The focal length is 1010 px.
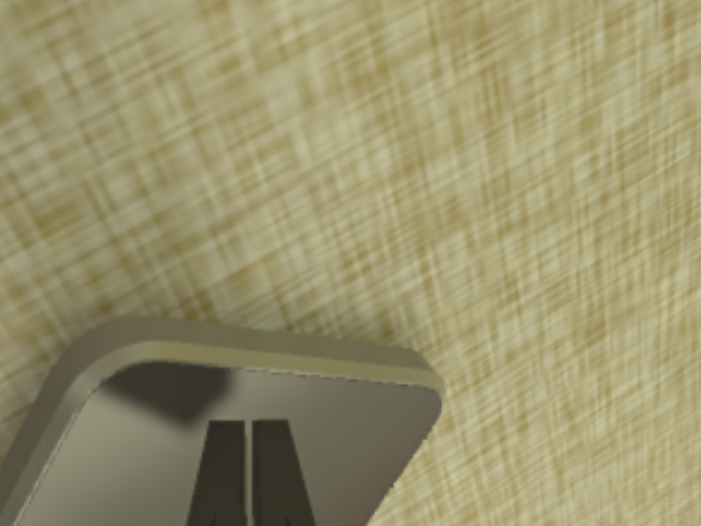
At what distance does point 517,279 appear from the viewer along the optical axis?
0.17 meters

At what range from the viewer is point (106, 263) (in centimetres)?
12.2

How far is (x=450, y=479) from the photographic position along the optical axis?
7.82 inches

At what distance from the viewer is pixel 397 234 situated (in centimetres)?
14.7

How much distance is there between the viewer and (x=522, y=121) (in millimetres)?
147

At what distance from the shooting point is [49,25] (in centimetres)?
9.9
